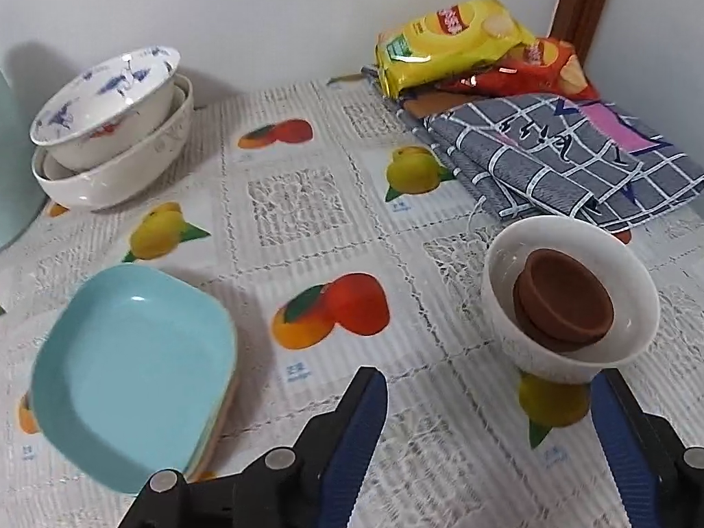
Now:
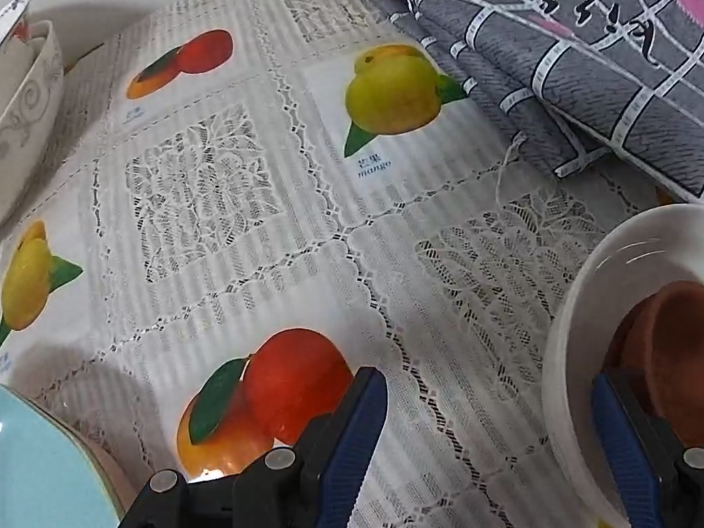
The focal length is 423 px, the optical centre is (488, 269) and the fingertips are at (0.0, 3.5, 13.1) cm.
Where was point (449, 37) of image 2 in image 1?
[446, 143]
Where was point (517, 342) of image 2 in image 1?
[474, 292]
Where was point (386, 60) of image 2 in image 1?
[410, 154]
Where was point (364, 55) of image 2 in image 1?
[397, 150]
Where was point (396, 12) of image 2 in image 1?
[416, 127]
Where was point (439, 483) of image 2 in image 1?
[425, 357]
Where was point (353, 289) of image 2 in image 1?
[389, 260]
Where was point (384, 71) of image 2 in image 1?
[408, 160]
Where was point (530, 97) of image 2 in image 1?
[488, 176]
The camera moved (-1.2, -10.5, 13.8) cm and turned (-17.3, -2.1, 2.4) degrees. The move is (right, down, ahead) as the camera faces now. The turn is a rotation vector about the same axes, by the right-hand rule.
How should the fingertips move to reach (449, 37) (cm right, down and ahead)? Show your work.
In image 1: (446, 143)
Lens distortion: too large to triangulate
Depth by eye ≈ 19.5 cm
Right of the camera ≈ -2.0 cm
Down from the camera ≈ -12.0 cm
Offset = (right, down, depth) - fingertips = (-2.0, -12.0, 19.5) - (0.0, 3.5, 13.1) = (-2.0, -15.5, 6.4) cm
Between the fingers? no
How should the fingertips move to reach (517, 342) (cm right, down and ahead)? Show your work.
In image 1: (474, 292)
Lens distortion: small
With the camera's turn undone = (474, 292) rotated by (17.3, 2.1, -2.4) degrees = (488, 162)
Parallax in y = 162 - 342 = -180 px
Pixels from centre = 162 - 269 = -107 px
Depth = (focal length × move down - pixels from centre × move ahead) / parallax = (423 × (-10.5) - (-107) × 13.8) / (-180) = (-4441.5 - (-1476.6)) / (-180) = -2964.9 / (-180) = 16.5 cm
Right of the camera = (x - centre x) × depth / focal length = (517 - 488) × 16.5 / 423 = 1.1 cm
Down from the camera = (y - centre y) × depth / focal length = (342 - 269) × 16.5 / 423 = 2.8 cm
Offset = (right, down, depth) - fingertips = (1.1, 2.8, 16.5) - (0.0, 3.5, 13.1) = (1.1, -0.7, 3.4) cm
Between the fingers? no
